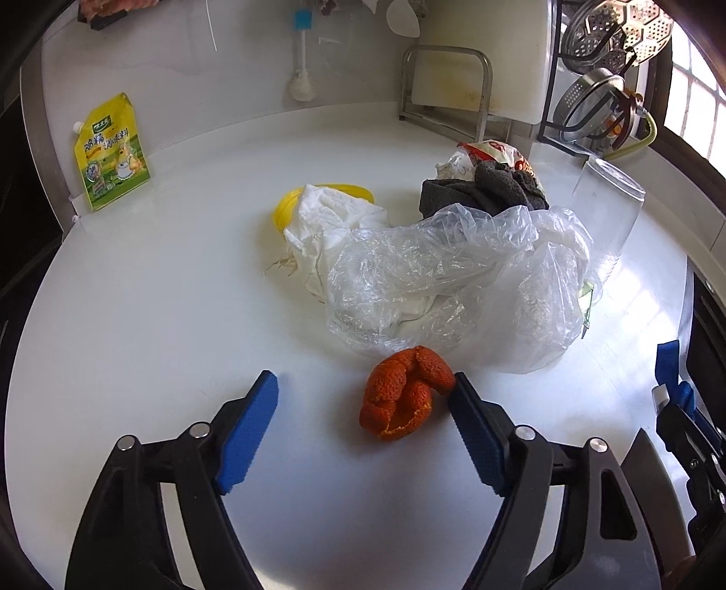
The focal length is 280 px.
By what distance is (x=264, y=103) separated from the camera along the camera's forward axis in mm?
363

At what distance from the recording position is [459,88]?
32.1 cm

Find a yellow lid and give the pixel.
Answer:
(287, 208)

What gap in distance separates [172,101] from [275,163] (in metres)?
0.249

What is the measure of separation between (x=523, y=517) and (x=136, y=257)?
300mm

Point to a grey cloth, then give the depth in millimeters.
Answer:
(481, 191), 139 millimeters

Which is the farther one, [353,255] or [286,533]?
[353,255]

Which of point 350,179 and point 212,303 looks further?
point 350,179

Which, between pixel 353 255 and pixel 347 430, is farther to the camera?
pixel 353 255

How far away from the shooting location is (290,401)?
119 millimetres

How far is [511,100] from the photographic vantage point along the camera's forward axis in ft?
0.855

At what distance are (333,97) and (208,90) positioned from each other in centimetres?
22.6

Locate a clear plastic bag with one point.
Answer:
(454, 282)

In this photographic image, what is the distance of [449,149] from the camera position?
355 mm

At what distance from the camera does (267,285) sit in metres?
0.166

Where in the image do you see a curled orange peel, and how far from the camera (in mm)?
(404, 400), 103 mm

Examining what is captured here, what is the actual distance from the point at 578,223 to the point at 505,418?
10.5 centimetres

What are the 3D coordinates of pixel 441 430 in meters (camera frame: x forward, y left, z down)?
(0.110, -0.034, 0.056)

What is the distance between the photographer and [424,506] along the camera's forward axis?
8.8 centimetres

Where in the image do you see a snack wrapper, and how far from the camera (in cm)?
(495, 154), 16.1 cm

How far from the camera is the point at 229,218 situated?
0.221 meters

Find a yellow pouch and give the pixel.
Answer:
(111, 154)

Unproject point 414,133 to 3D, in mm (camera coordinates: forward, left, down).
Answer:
(401, -86, -287)
